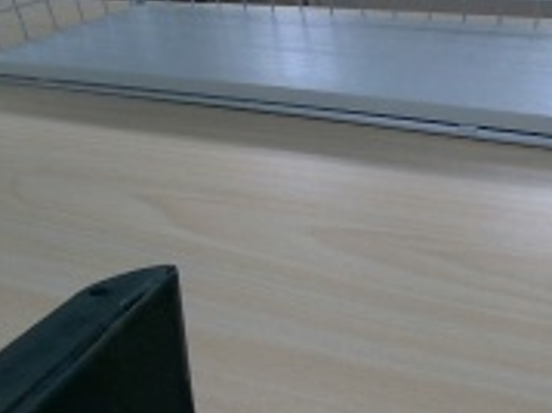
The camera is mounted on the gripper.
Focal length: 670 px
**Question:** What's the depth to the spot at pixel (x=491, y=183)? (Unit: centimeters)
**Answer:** about 27.5 centimetres

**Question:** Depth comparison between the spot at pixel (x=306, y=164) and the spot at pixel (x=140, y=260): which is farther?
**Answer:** the spot at pixel (x=306, y=164)

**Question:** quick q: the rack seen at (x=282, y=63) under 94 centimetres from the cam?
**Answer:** yes

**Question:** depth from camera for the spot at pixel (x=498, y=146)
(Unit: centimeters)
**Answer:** about 30.6 centimetres

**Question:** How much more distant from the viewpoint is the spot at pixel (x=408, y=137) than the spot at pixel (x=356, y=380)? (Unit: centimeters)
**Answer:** about 14.1 centimetres

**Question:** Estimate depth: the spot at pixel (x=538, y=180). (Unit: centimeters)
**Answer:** about 27.3 centimetres

